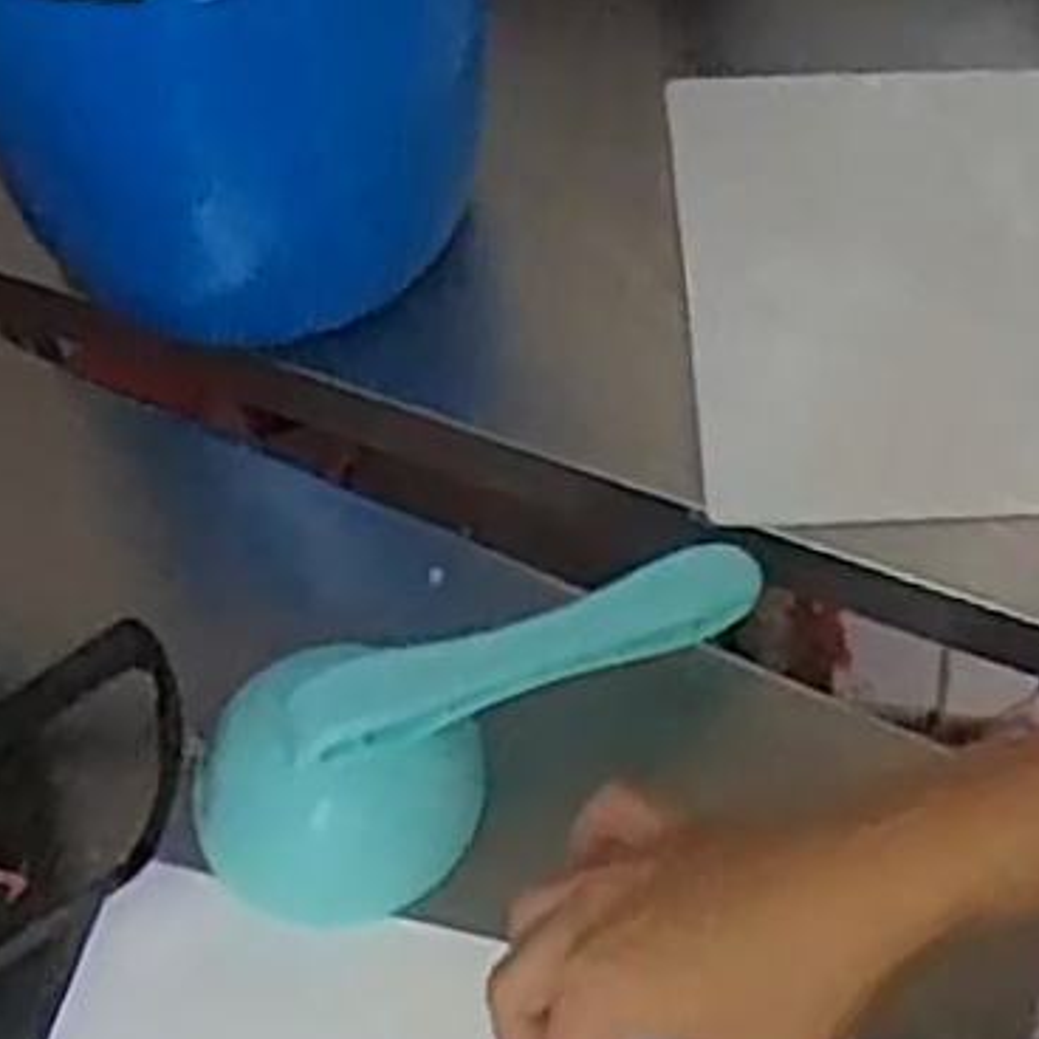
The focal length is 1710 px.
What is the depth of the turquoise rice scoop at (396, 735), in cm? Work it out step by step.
Endpoints: (280, 921), (713, 544)
True size ≈ 19.6 cm
Size in the image = √((713 − 280)² + (921 − 544)²) = 574 px
Distance from the camera = focal length × true size / size in the image = 1710 × 19.6 / 574 = 58.4 cm
